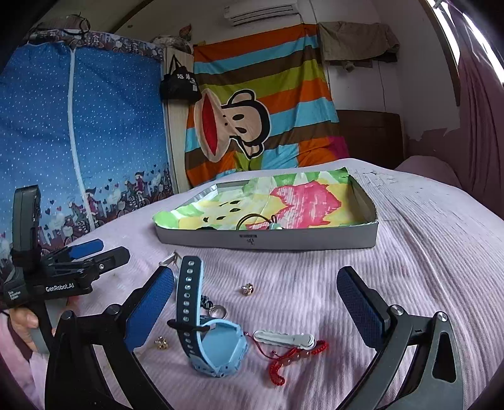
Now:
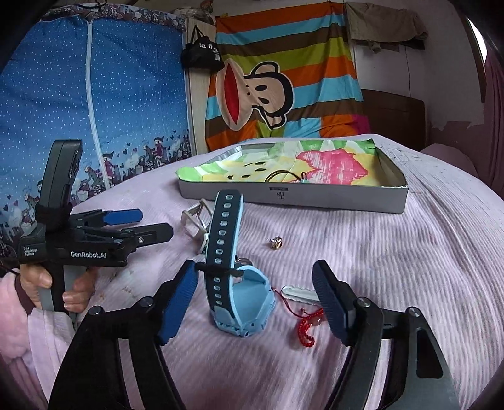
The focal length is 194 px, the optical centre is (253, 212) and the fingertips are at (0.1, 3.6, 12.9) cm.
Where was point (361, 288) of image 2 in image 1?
[329, 329]
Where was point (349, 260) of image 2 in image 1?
[318, 302]
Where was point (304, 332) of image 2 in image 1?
[275, 372]
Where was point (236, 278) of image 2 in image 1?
[203, 332]
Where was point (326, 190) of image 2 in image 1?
[294, 235]
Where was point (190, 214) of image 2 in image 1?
[165, 265]
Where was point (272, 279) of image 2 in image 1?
[244, 325]
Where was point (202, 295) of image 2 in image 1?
[179, 343]
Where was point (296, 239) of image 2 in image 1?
[267, 284]
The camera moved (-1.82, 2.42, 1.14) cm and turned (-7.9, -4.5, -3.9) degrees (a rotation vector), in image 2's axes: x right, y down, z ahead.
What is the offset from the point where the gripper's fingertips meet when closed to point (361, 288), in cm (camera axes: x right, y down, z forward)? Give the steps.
In image 1: (329, 329)
Lens distortion: too large to triangulate
Estimated depth: about 13.1 cm
Right of the camera: about 8.8 cm
Down from the camera: about 6.2 cm
From the fingertips = (right, down, depth) - fingertips = (8.8, 6.2, 13.1) - (0.1, 3.6, 12.9) = (8.7, 2.6, 0.2) cm
Between the fingers? no
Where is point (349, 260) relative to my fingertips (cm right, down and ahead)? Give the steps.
In image 1: (318, 302)
Lens distortion: too large to triangulate
Estimated depth: about 16.2 cm
Right of the camera: about 9.0 cm
Down from the camera: about 4.5 cm
From the fingertips = (right, down, depth) - fingertips = (9.0, 4.5, 16.2) - (0.1, 3.6, 12.9) = (8.9, 0.9, 3.3) cm
Between the fingers? no
